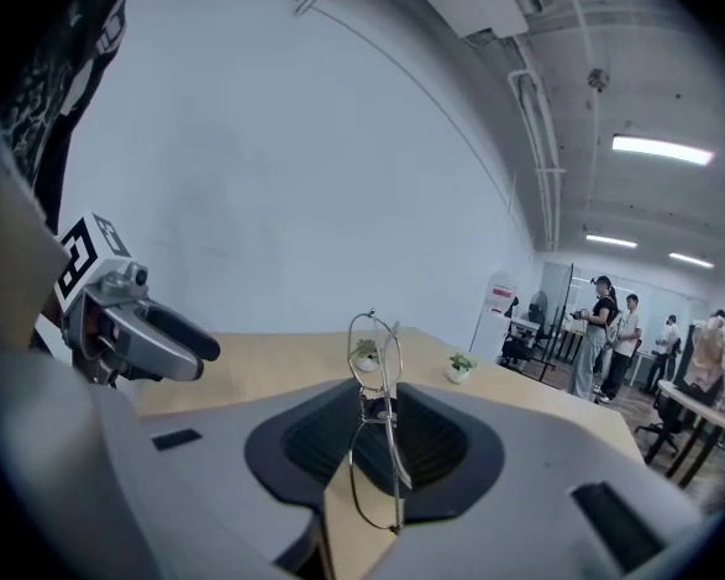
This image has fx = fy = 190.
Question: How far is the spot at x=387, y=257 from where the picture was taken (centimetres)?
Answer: 86.6 centimetres.

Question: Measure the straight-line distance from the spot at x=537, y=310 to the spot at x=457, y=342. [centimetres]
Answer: 345.2 centimetres.

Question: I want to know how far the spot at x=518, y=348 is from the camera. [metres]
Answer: 2.183 metres.

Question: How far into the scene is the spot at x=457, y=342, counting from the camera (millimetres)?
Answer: 1601 millimetres.

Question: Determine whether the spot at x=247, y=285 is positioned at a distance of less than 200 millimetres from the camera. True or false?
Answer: False.

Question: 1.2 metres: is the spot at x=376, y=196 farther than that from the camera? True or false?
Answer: False.

